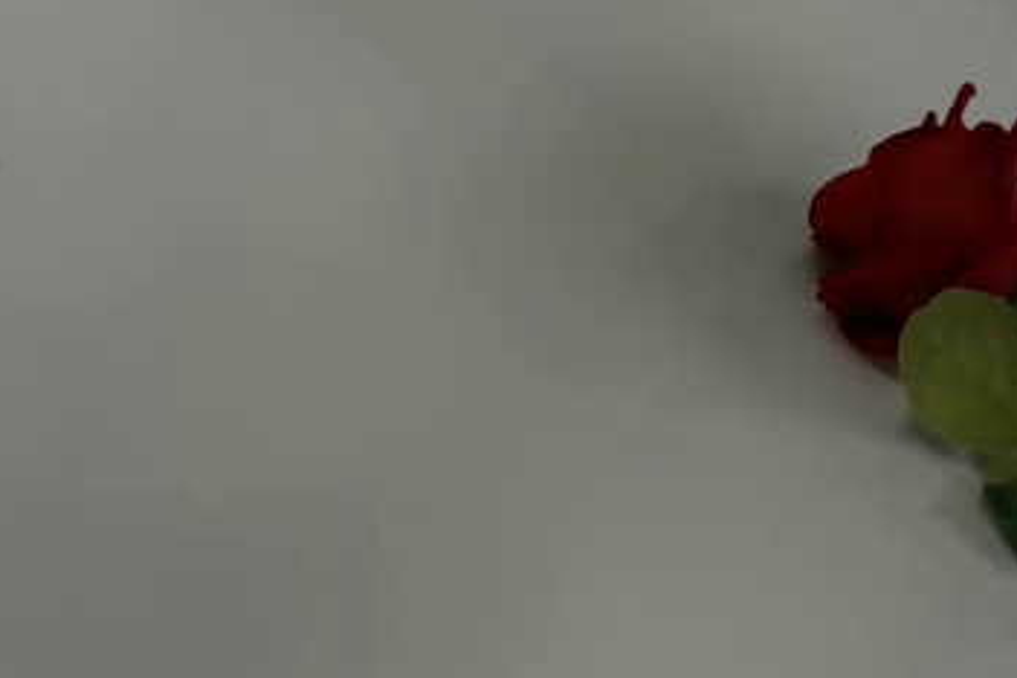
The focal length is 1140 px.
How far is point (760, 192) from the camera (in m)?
0.385
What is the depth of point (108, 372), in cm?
27.6
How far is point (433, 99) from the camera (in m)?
0.356
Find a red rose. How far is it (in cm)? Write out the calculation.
Pixel: (917, 218)
Opposite edges: (887, 142), (987, 291)
Size in pixels = sqrt((987 - 887)^2 + (291 - 142)^2) = 179 px
Actual size ≈ 5.3 cm
Depth = focal length * actual size / size in pixels = 1140 * 5.3 / 179 = 33.8 cm
